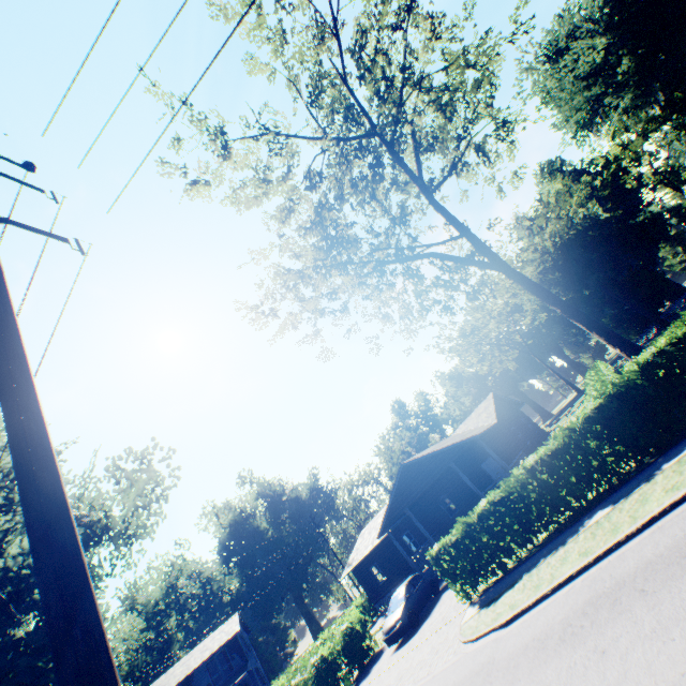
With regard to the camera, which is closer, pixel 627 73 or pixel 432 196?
pixel 432 196

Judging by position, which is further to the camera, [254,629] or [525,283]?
[254,629]

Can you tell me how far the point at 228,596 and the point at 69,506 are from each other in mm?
89237

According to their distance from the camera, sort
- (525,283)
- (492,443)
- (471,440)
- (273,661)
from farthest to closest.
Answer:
(273,661) → (492,443) → (471,440) → (525,283)

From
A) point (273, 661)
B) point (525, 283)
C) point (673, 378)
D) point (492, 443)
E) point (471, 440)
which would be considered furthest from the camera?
point (273, 661)

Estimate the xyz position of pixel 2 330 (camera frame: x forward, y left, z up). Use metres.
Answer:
(2.79, 2.77, 0.10)

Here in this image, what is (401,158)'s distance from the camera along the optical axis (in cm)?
1603

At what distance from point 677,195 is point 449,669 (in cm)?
10501

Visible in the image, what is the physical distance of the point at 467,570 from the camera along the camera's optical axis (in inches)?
522

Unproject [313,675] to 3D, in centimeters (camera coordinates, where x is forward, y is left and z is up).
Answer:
(1770, 152, -1718)

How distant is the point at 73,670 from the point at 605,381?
15752mm

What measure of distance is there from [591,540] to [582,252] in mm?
43725

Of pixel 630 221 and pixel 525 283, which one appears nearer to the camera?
pixel 525 283

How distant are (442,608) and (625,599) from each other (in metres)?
12.9

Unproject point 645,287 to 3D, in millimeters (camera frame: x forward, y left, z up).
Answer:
(41438, -36582, 6669)

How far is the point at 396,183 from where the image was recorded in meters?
16.6

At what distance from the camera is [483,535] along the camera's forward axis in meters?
13.3

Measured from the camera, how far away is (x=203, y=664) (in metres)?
35.4

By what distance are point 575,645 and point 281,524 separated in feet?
262

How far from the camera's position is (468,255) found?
60.0 feet

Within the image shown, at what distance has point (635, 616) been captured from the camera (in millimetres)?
5738

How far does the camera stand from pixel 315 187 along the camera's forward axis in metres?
15.9

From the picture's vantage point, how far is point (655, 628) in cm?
520
